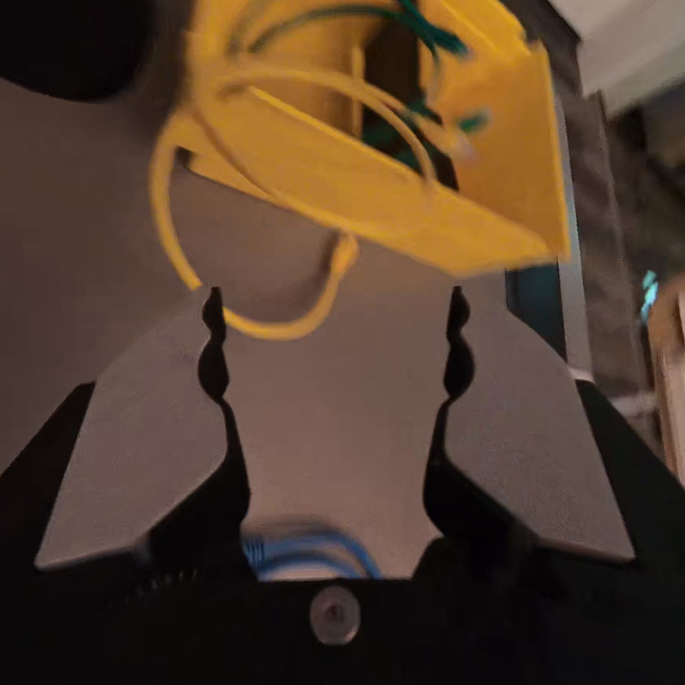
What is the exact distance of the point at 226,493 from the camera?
0.07 m

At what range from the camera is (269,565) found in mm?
263

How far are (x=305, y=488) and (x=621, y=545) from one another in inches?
9.57

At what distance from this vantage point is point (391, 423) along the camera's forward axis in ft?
1.12

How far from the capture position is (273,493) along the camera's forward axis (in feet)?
0.90

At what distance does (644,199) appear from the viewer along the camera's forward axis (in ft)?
10.38

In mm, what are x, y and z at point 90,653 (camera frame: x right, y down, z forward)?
(-27, 33, 50)

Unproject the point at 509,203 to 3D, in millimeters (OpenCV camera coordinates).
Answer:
(152, -128, 389)

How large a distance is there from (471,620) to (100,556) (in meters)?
0.05

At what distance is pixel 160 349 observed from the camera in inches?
3.92

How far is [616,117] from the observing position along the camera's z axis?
3.12 metres

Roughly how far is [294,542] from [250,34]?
0.36 m

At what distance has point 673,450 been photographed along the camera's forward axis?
1.087ft

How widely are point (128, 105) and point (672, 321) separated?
42.8 centimetres

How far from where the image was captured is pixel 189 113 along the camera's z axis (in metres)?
0.22

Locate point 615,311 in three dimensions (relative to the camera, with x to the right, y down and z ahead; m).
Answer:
(1.548, -0.188, 2.471)

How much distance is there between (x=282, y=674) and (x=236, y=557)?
16 millimetres
